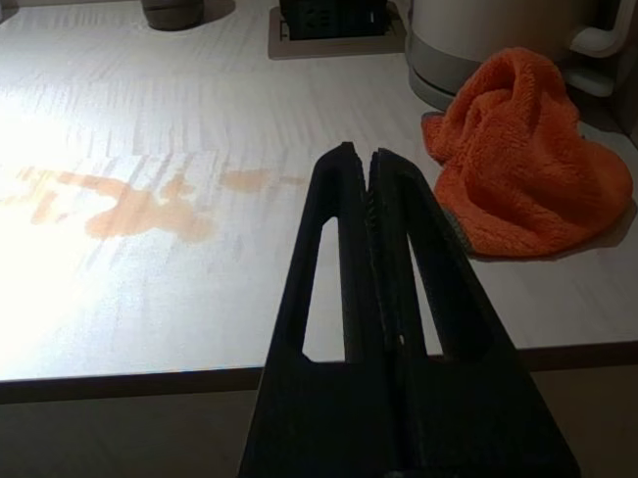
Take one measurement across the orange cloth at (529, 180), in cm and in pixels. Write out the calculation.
Physical span ≈ 11.4 cm
Edges: (462, 86), (576, 246)
Apparent span = √((576 − 462)² + (246 − 86)²) = 196 px
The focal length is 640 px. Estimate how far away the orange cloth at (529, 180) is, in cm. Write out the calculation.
Distance from the camera = focal length × physical span ÷ apparent span = 640 × 11.4 ÷ 196 = 37.2 cm
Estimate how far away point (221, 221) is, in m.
0.396
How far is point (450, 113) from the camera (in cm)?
39.3
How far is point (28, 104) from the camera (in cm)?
52.4
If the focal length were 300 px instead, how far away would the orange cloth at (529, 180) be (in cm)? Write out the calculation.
Distance from the camera = focal length × physical span ÷ apparent span = 300 × 11.4 ÷ 196 = 17.4 cm
